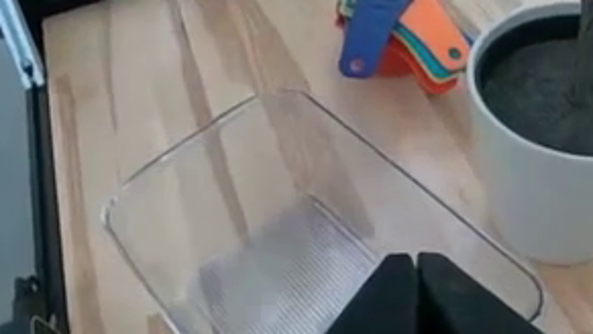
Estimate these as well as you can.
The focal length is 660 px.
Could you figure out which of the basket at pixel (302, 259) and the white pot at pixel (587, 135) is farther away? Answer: The basket.
